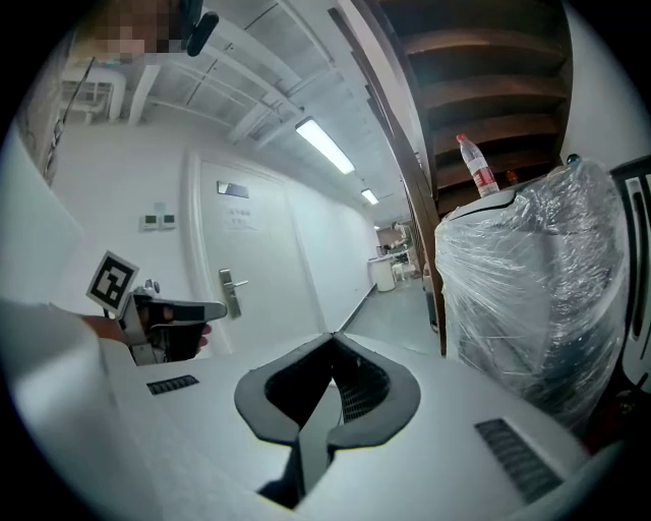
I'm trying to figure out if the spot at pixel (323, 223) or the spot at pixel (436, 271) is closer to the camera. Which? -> Should be the spot at pixel (436, 271).
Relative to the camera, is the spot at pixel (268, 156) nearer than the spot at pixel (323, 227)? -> Yes
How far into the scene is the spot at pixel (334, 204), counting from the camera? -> 2.81 m.
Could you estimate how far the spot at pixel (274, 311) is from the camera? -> Estimated at 1.18 m.
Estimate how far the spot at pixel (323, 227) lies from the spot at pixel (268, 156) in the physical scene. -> 1.21 m or so.
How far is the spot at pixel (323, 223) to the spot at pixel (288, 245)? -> Straight line: 0.93 m.
